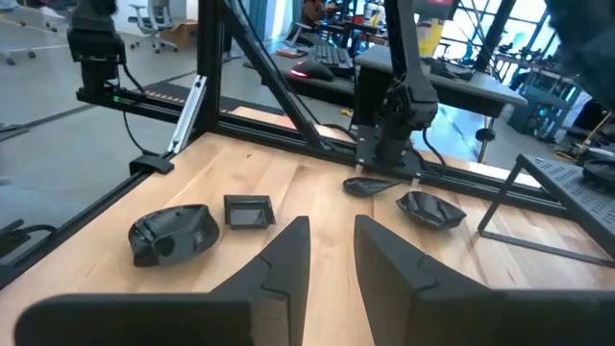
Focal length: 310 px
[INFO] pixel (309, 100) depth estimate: 93.1 centimetres
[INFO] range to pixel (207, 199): 43.1 centimetres
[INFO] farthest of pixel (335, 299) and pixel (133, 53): pixel (133, 53)
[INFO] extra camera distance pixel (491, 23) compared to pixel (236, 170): 61.4 centimetres
